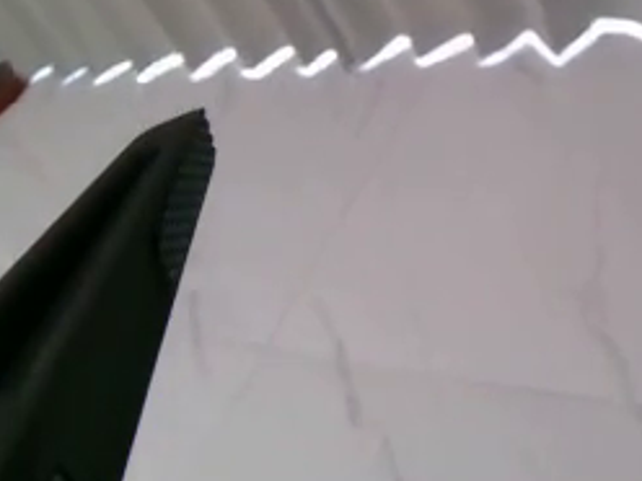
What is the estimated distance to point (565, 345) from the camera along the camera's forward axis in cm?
121.8

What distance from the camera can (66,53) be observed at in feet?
8.26

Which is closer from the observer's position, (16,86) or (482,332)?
(482,332)

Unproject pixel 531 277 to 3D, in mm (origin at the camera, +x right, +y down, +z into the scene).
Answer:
(340, 62, 1325)

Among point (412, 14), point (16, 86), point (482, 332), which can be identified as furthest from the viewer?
point (16, 86)

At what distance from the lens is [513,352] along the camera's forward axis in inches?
49.44

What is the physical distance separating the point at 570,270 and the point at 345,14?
852mm

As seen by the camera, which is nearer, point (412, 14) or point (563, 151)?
point (563, 151)

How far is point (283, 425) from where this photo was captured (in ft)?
4.50

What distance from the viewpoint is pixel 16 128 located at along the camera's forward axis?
252.5cm

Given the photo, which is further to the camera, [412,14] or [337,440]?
[412,14]

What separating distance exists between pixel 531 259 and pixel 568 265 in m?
0.07

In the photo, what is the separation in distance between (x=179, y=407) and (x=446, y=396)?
1.582 feet

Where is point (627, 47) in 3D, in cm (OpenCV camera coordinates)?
(59.6, -37.2, 154.2)

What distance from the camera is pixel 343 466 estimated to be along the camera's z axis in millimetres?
1270

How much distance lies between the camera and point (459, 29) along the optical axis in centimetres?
173.3

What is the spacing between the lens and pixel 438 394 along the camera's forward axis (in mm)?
1274

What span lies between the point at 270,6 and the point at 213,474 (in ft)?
3.45

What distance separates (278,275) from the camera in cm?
160.6

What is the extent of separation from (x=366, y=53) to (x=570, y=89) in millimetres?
541

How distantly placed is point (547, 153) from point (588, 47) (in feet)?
0.94

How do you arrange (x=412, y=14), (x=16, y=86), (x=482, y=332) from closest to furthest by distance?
1. (x=482, y=332)
2. (x=412, y=14)
3. (x=16, y=86)

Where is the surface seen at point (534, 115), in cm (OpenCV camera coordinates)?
(40.8, -23.7, 155.1)
